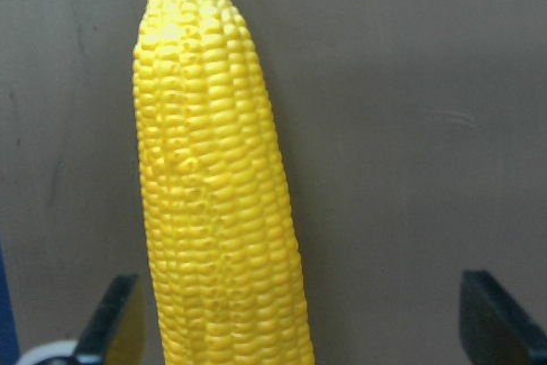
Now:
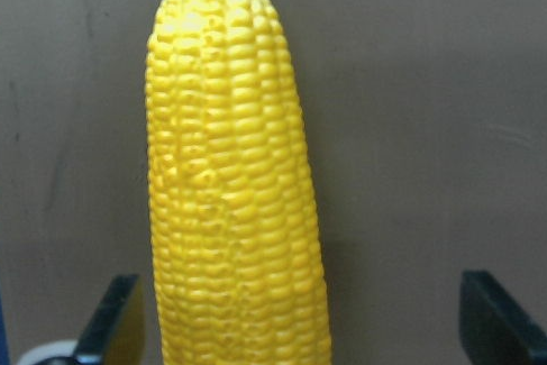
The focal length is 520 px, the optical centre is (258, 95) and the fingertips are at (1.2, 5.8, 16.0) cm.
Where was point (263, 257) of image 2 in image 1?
[242, 231]
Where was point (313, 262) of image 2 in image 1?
[287, 235]
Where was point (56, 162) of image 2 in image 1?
[55, 163]
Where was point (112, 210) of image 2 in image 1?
[108, 204]
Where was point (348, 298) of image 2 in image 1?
[322, 272]
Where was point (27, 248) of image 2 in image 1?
[31, 243]
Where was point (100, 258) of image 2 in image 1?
[98, 250]
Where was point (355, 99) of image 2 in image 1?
[318, 92]
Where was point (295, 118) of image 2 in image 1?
[265, 110]
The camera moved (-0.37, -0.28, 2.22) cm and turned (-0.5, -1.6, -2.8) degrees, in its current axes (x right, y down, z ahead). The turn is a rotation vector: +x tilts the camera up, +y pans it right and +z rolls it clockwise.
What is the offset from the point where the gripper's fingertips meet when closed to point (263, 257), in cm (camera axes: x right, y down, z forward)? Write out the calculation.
Same point in image 1: (242, 231)
Lens distortion: small
With the camera's turn undone = (242, 231) rotated by (0.5, 1.6, 2.8) degrees = (250, 225)
Parallax in y = 225 - 257 = -32 px
Pixels from centre = 225 - 95 = 130 px
Depth = (focal length · move down - pixels from centre · move ahead) / parallax = (520 · (-0.28) - 130 · 2.22) / (-32) = (-145.6 - 288.6) / (-32) = -434.2 / (-32) = 13.6 cm
Right of the camera = (x - centre x) · depth / focal length = (263 - 258) · 13.6 / 520 = 0.1 cm
Down from the camera = (y - centre y) · depth / focal length = (257 - 95) · 13.6 / 520 = 4.2 cm
From the fingertips = (right, down, depth) - fingertips = (0.1, 4.2, 13.6) - (1.2, 5.8, 16.0) = (-1.1, -1.6, -2.4) cm
If I closed now, would that point be between the fingertips? no
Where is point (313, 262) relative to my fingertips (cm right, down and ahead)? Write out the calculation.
Same point in image 1: (287, 235)
Lens distortion: small
With the camera's turn undone = (287, 235) rotated by (0.5, 1.6, 2.8) degrees = (295, 232)
Parallax in y = 232 - 262 = -30 px
Pixels from centre = 232 - 95 = 137 px
Depth = (focal length · move down - pixels from centre · move ahead) / parallax = (520 · (-0.28) - 137 · 2.22) / (-30) = (-145.6 - 304.14) / (-30) = -449.74 / (-30) = 15.0 cm
Right of the camera = (x - centre x) · depth / focal length = (313 - 258) · 15.0 / 520 = 1.6 cm
Down from the camera = (y - centre y) · depth / focal length = (262 - 95) · 15.0 / 520 = 4.8 cm
From the fingertips = (right, down, depth) - fingertips = (1.6, 4.8, 15.0) - (1.2, 5.8, 16.0) = (0.4, -1.0, -1.0) cm
If I closed now, would that point be between the fingertips? maybe
